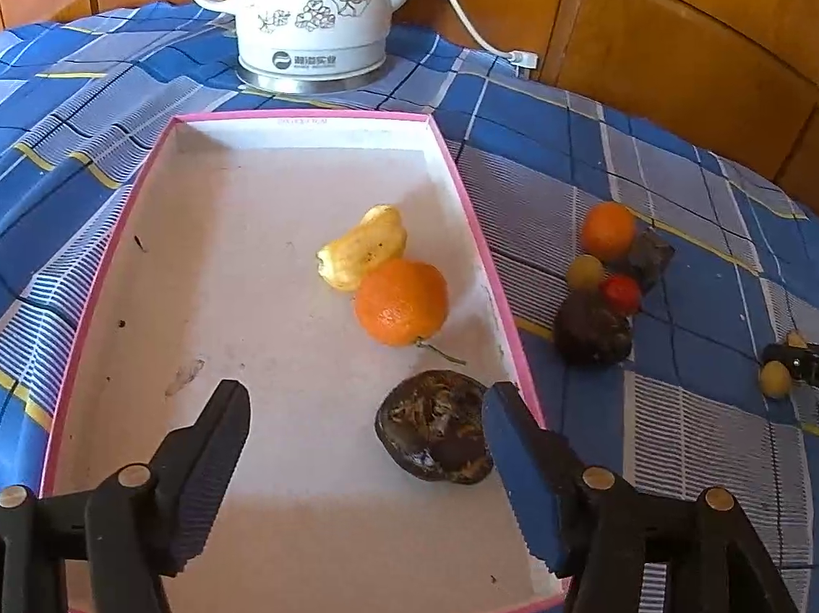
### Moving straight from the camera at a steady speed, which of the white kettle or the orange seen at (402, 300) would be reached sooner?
the orange

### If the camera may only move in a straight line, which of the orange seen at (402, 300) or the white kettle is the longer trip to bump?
the white kettle

